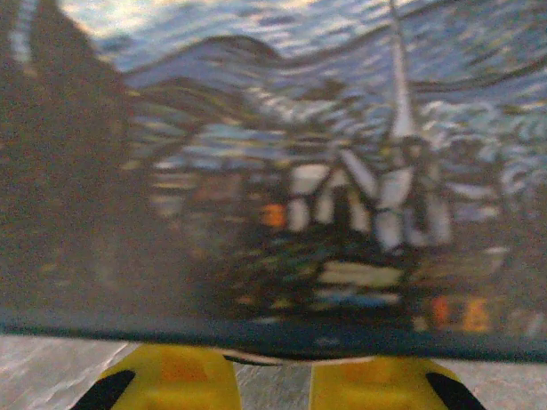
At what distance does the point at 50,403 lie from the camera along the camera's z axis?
116mm

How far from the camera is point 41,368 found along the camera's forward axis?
119 millimetres

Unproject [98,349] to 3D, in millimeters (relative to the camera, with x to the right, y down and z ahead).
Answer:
(-60, 49, 119)

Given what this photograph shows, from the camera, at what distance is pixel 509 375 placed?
107 millimetres

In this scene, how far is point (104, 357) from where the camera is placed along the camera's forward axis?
118 mm

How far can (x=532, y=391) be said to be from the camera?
10.6 centimetres

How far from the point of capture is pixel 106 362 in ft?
0.385

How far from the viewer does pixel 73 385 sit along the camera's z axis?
0.117m

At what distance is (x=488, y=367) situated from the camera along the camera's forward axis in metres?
0.108

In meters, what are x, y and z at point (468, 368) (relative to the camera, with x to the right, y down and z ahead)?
(0.062, 0.052, 0.109)

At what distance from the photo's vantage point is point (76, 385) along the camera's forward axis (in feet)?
0.383
